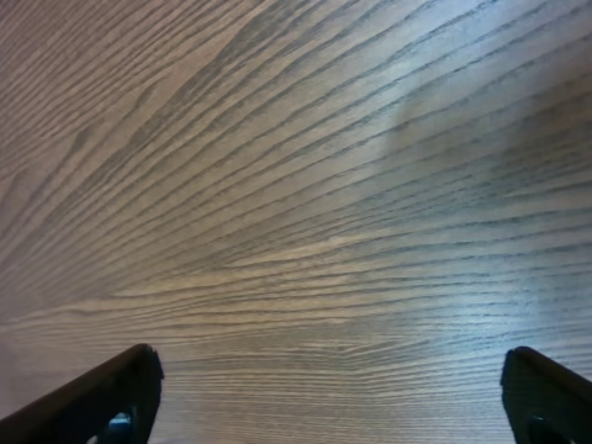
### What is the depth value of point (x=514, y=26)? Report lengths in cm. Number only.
14.7

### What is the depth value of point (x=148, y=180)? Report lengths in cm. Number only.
27.5

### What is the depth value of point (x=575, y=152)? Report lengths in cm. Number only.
15.3

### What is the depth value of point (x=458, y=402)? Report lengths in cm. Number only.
23.1

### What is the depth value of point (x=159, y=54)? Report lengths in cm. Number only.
23.0

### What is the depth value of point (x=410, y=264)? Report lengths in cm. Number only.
20.9

